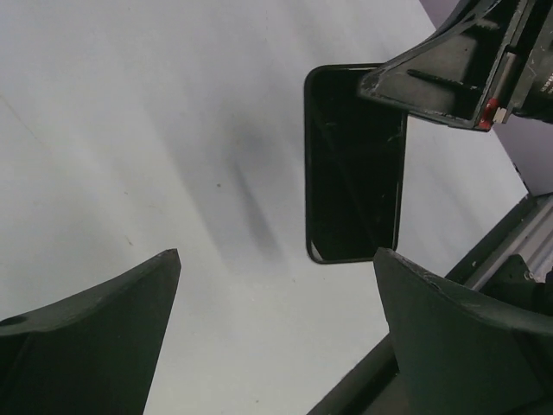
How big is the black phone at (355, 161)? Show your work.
Physical span ≈ 14.9 cm
Edges: (355, 65), (357, 261)
Apparent span = sqrt((357 - 355)^2 + (261 - 65)^2) = 196 px
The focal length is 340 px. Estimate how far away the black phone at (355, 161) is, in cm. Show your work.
Distance = focal length * physical span / apparent span = 340 * 14.9 / 196 = 25.8 cm
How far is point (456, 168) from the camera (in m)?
0.55
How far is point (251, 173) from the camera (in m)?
0.38
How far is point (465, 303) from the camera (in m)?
0.09
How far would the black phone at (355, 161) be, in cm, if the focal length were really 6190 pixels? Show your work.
Distance = focal length * physical span / apparent span = 6190 * 14.9 / 196 = 470.6 cm
